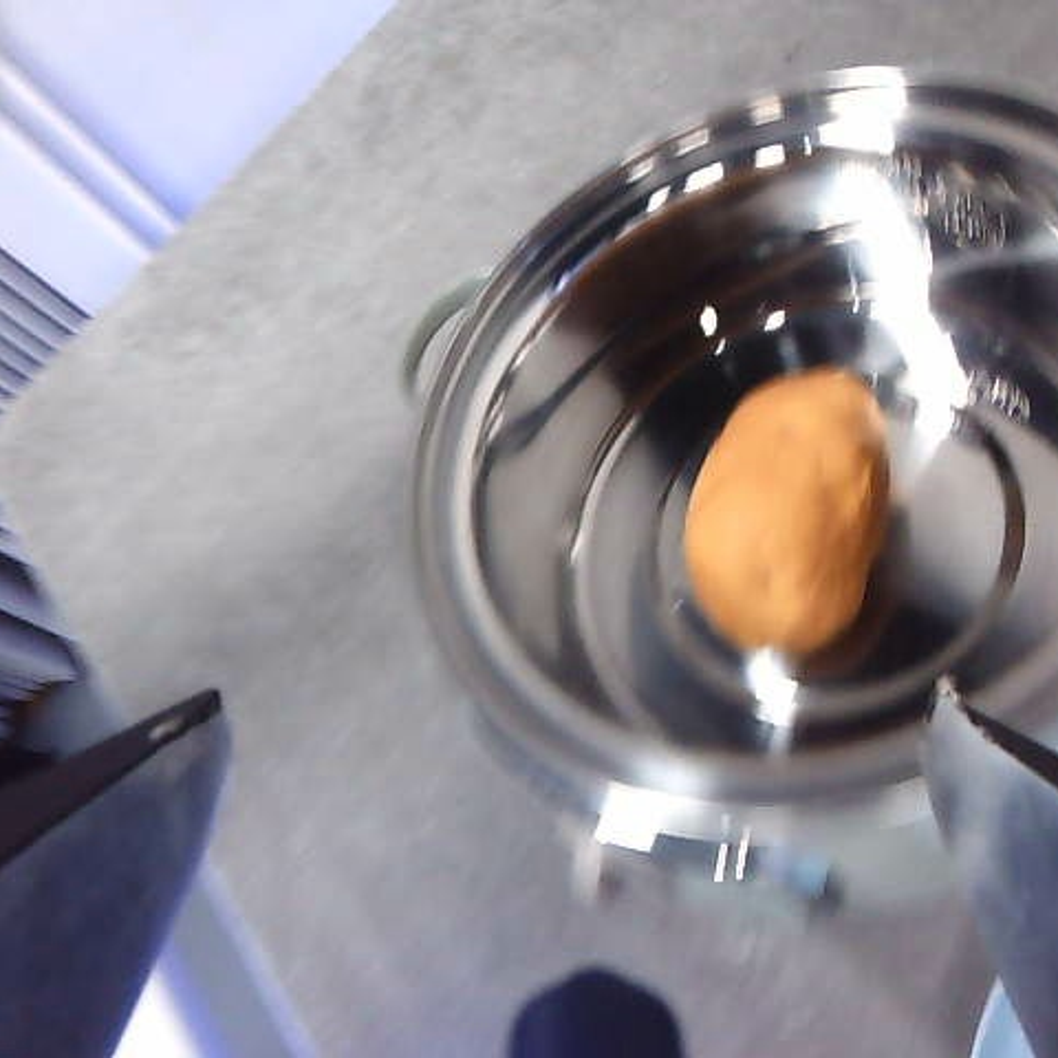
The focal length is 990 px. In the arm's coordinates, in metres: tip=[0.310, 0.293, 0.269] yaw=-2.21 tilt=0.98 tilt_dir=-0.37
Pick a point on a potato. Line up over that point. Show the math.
Potato: pixel (785, 519)
Where the gripper would land: (845, 981)
Gap right in the image ≈ 0.012 m (as if seen from straight overhead; perspective puts the point's pixel left of the landing spot)
Gap up in the image ≈ 0.113 m
Image right, in the arm's axes = (cos(yaw), sin(yaw)) = (cos(-2.21), sin(-2.21)) = (-0.597, -0.803)
Image up, in the arm's axes = (-sin(yaw), cos(yaw)) = (0.803, -0.597)
Move = gap right × image right + gap up × image up = 0.012 × (-0.597, -0.803) + 0.113 × (0.803, -0.597) = (0.084, -0.077) m
Target = tip + move = (0.310, 0.293) + (0.084, -0.077) = (0.394, 0.216) m
Distance to move = √(0.084² + (-0.077)²) = 0.114 m
Lined up already (within 0.02 m)? 0.114 ≥ 0.02, so no
